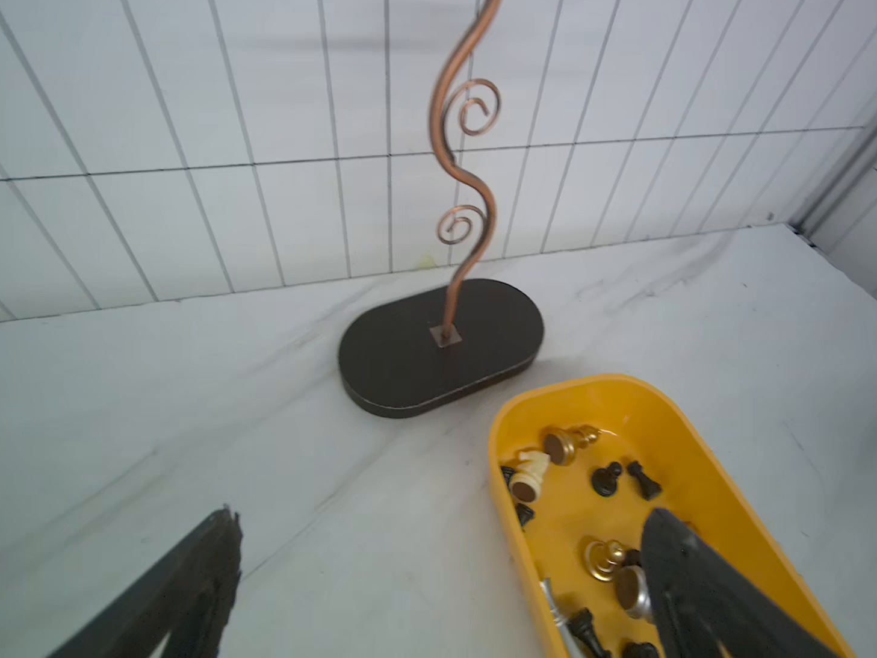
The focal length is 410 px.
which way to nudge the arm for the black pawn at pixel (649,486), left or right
right
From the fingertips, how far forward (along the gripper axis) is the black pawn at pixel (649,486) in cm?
16.3 cm
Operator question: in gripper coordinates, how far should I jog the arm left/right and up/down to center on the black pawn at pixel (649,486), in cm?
right by 17.8 cm / down by 18.5 cm
